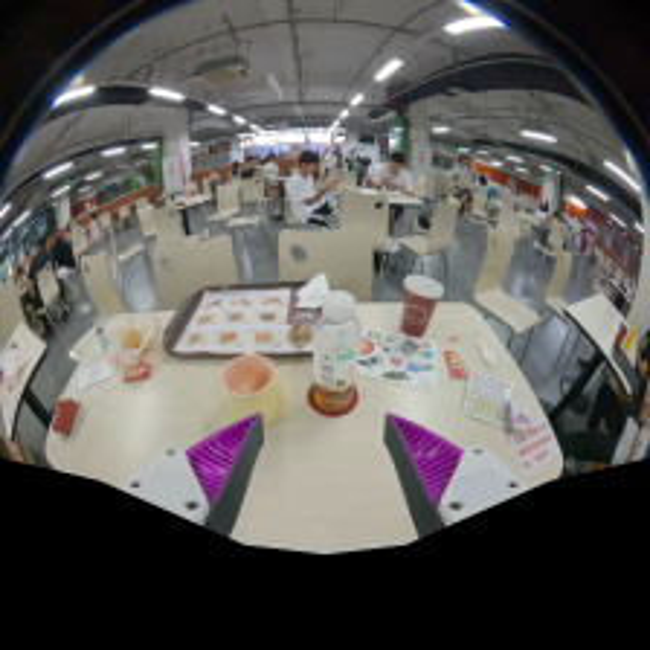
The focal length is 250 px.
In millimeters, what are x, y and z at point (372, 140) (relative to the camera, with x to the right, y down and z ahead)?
(1432, -5533, 6069)

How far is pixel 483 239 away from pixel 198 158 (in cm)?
766.9

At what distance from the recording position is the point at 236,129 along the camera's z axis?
532.0cm

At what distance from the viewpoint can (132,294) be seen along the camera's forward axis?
7.881 ft

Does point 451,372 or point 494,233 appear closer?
point 451,372

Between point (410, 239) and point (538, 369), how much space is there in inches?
64.56

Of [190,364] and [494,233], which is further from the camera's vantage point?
[494,233]

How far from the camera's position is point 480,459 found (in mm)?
81

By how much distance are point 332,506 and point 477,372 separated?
1.301ft

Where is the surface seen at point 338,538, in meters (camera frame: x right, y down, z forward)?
(0.017, 0.283, 0.242)

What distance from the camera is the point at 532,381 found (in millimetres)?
1417

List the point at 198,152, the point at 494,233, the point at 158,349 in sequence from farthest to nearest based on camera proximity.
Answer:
the point at 198,152 → the point at 494,233 → the point at 158,349

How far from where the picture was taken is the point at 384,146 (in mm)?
6206

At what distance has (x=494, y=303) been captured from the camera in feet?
4.313

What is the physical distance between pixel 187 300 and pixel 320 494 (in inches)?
23.89

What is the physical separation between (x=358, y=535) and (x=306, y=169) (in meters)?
2.700

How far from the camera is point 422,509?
2.81 inches

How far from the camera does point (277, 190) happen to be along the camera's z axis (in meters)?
4.066

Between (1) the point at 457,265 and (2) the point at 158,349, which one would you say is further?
(1) the point at 457,265

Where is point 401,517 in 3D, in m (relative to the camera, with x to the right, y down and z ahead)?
(0.106, 0.268, 0.260)

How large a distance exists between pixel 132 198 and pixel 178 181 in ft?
4.941

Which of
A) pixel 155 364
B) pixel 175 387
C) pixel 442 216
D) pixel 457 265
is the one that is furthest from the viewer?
pixel 457 265

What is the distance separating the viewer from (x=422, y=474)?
85mm
